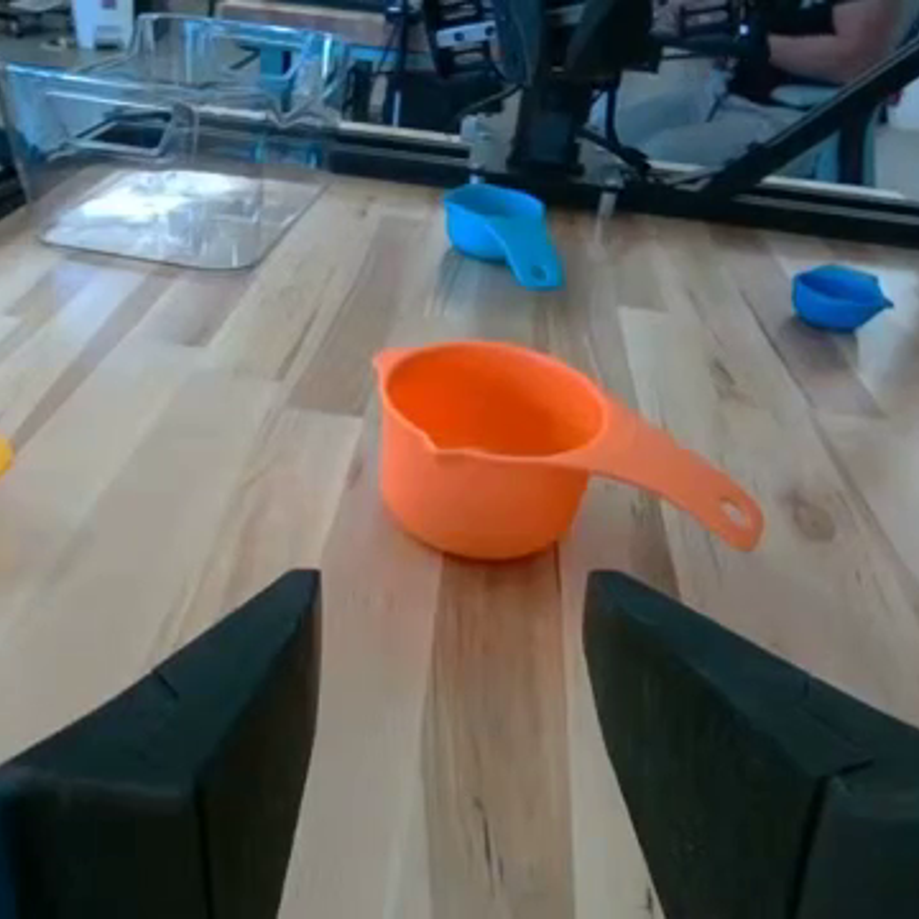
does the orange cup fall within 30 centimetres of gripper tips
yes
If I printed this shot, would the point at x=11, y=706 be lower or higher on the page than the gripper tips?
lower
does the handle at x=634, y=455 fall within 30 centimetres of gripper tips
yes
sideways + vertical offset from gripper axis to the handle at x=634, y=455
right 7.3 centimetres, then down 3.8 centimetres
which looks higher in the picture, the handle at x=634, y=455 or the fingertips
the handle at x=634, y=455
